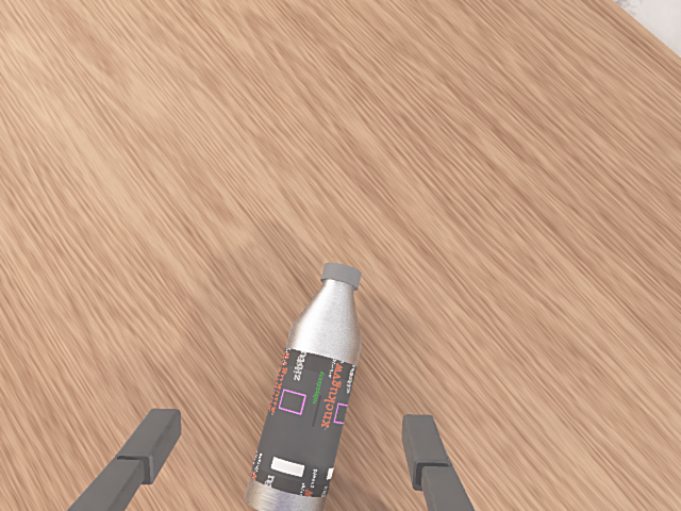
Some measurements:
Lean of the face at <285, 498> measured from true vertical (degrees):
86°
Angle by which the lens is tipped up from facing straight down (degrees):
16°
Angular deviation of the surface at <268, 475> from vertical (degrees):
62°
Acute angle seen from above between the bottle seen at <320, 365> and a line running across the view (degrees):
76°
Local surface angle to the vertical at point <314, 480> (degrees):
51°
